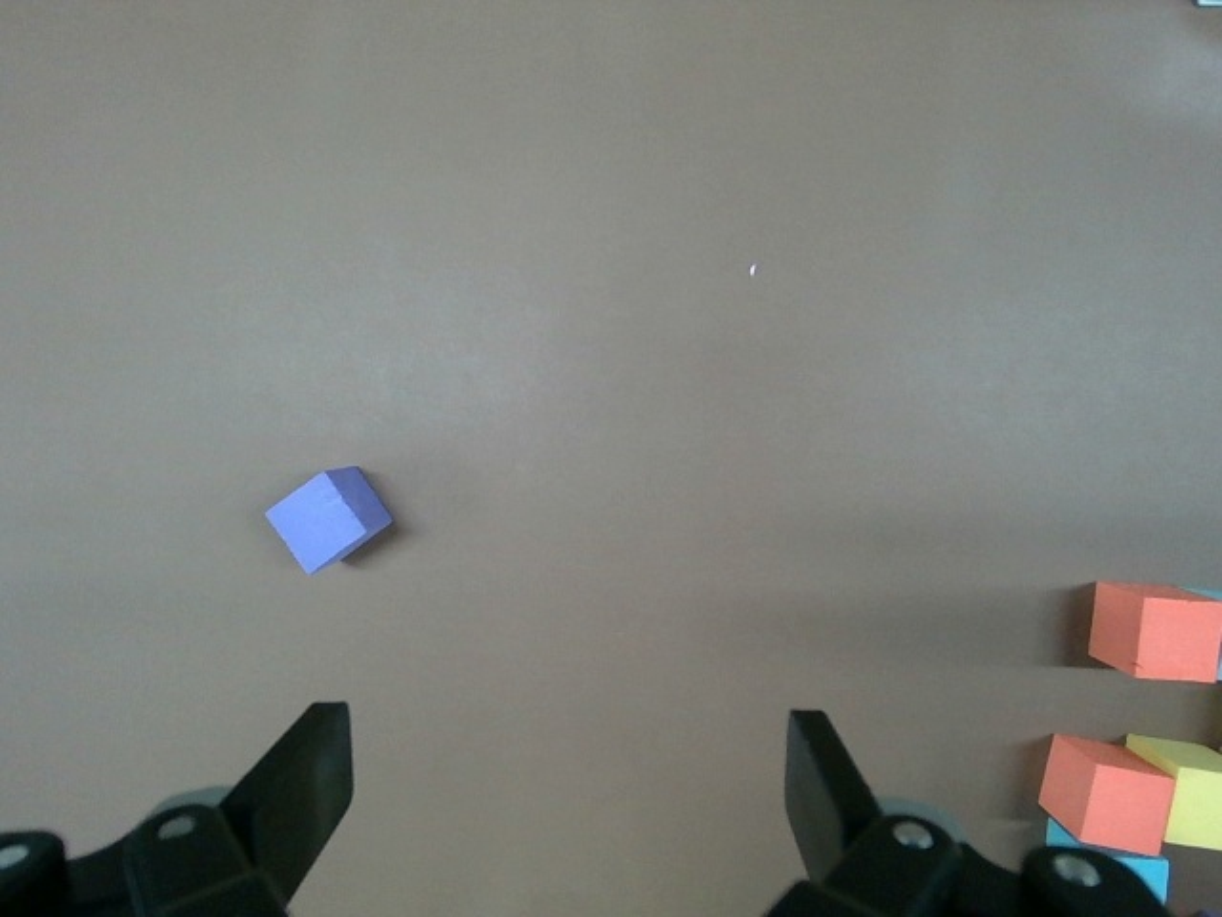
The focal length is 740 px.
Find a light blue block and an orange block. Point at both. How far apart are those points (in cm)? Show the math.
Light blue block: pixel (333, 514), depth ≈ 57.2 cm
Orange block: pixel (1100, 791), depth ≈ 55.3 cm
Offset in the image plane ≈ 62.0 cm
Depth offset = 57.2 - 55.3 = 1.9 cm
Straight-line distance = √(offset in the image plane² + depth offset²) = √(62.0² + 1.9²) = 62.0 cm
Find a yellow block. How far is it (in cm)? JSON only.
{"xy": [1194, 763], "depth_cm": 56.7}
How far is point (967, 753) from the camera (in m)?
0.618
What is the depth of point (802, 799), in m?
0.139
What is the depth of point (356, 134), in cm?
61.2
